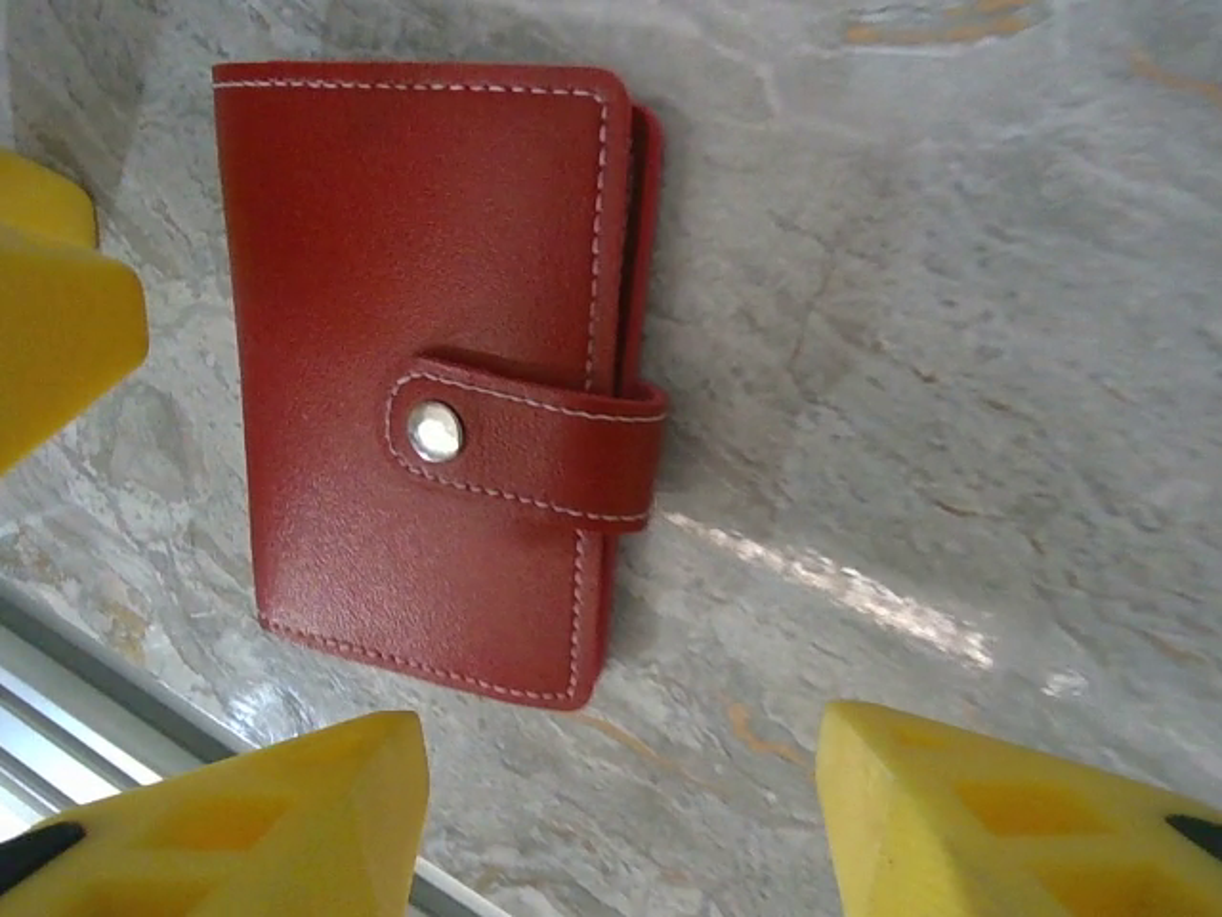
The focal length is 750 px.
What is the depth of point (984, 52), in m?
0.095
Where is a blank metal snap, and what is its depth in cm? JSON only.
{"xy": [438, 434], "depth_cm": 11.5}
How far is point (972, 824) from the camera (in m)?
0.063
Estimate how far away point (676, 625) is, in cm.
13.6
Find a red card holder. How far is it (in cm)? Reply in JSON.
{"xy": [430, 344], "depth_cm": 11.6}
